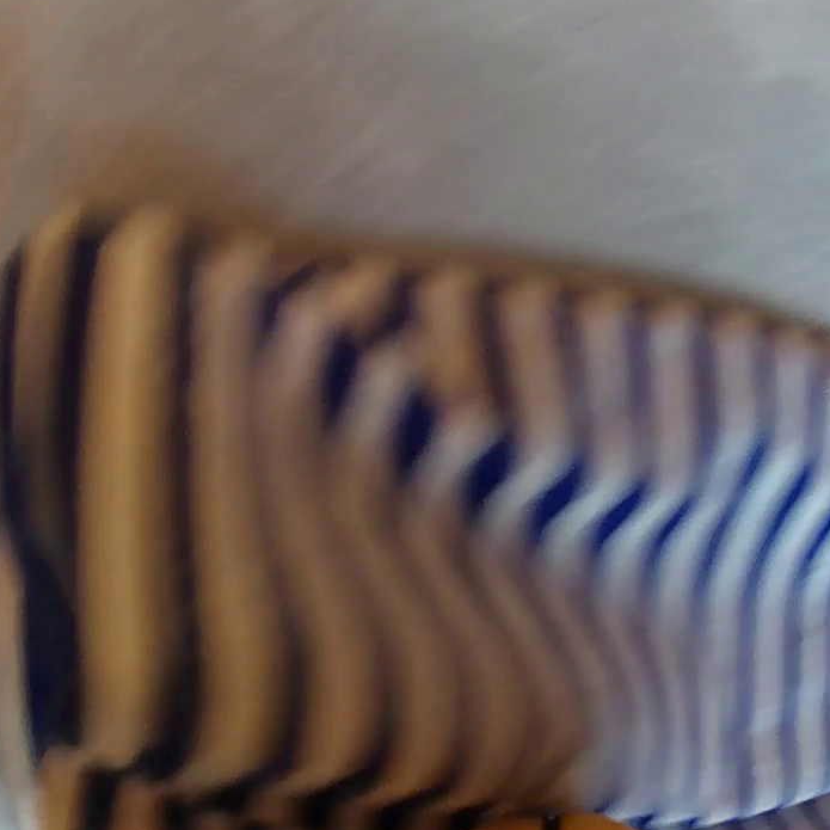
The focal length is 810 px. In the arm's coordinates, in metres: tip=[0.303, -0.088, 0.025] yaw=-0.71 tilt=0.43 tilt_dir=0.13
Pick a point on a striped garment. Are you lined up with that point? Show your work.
Striped garment: at (375, 552)
Spot straight below the gripper: (467, 764)
Gap right in the image ≈ -0.010 m
Gap up in the image ≈ 0.031 m
Image right, in the arm's axes = (cos(yaw), sin(yaw)) = (cos(-0.71), sin(-0.71)) = (0.758, -0.652)
Image up, in the arm's axes = (-sin(yaw), cos(yaw)) = (0.652, 0.758)
Move = gap right × image right + gap up × image up = -0.010 × (0.758, -0.652) + 0.031 × (0.652, 0.758) = (0.013, 0.030) m
New position = tip + move = (0.303, -0.088) + (0.013, 0.030) = (0.316, -0.058) m
Distance to move = √(0.013² + 0.030²) = 0.033 m
Lined up (within 0.02 m)? 0.033 ≥ 0.02, so no
